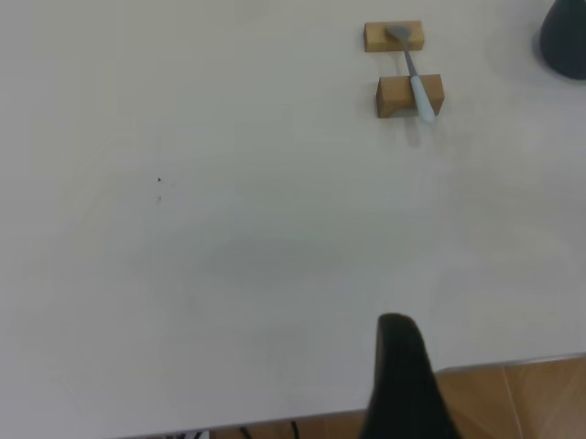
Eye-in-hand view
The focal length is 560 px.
**Estimate the distance that separates the spot at [570, 418] and the spoon at [416, 79]. Give it in inches.**
Roughly 40.3in.

**Could you estimate how much farther the spot at [555, 396] is from the camera than the spoon at [416, 79] (inches)?**
Roughly 28.2in.

**Estimate how far from the lens the spot at [570, 418] is. Give it in inches.**
Roughly 49.3in.

